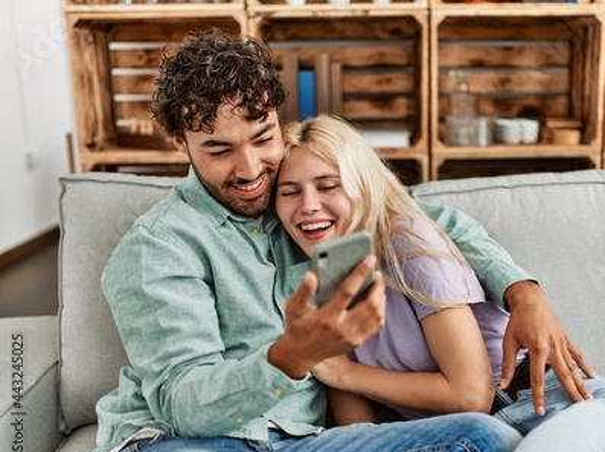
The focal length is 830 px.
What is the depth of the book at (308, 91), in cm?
283.2
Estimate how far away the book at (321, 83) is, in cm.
284.0
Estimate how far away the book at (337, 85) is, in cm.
284.6
